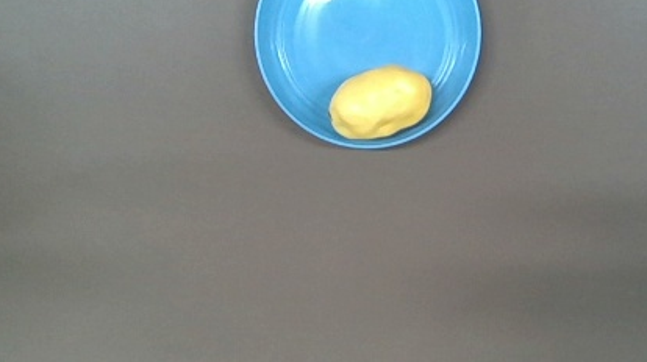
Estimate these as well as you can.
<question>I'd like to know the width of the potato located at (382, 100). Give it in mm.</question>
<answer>60 mm</answer>
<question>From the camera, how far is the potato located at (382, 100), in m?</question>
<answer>0.515 m</answer>
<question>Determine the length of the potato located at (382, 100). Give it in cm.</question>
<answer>9.0 cm</answer>
